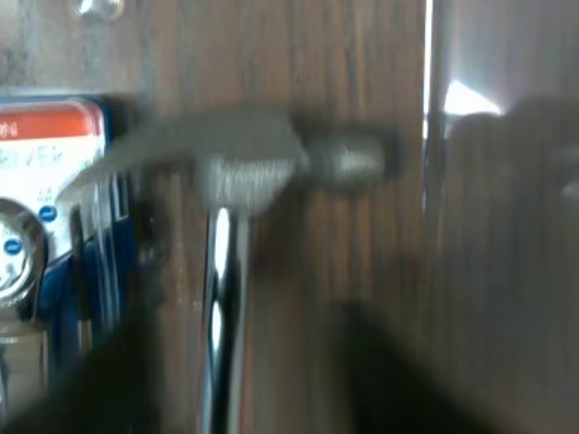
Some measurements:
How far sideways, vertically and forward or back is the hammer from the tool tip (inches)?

0.2 inches right; 1.1 inches up; 0.7 inches forward.

